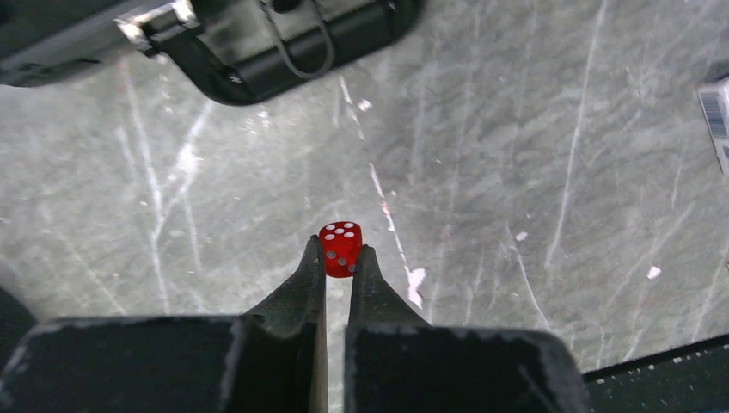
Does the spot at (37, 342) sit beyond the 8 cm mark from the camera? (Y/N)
N

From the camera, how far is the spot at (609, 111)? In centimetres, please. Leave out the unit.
23.8

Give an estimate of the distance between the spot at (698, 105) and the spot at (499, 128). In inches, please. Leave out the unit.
5.1

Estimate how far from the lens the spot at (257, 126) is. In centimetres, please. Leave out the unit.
23.9

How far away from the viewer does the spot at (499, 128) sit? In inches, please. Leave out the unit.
9.5

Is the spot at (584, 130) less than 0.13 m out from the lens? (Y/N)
N

